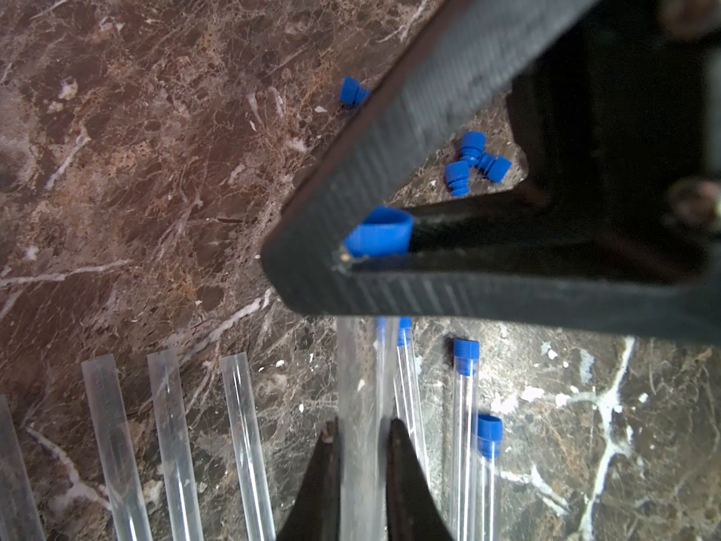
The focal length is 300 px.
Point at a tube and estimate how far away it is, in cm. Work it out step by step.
Position in the image: (98, 369)
Edges: (99, 453), (132, 447)
Size in pixels = √((132 - 99)² + (453 - 447)²) = 34 px
Physical size ≈ 1.9 cm
Distance = focal length · physical size / size in pixels = 300 · 1.9 / 34 = 16.8 cm
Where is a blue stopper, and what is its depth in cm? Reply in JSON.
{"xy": [488, 423], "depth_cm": 18.1}
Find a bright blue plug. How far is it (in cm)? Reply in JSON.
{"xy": [353, 93], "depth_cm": 20.8}
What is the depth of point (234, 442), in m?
0.18
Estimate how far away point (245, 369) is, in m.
0.19
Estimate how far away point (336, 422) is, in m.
0.09
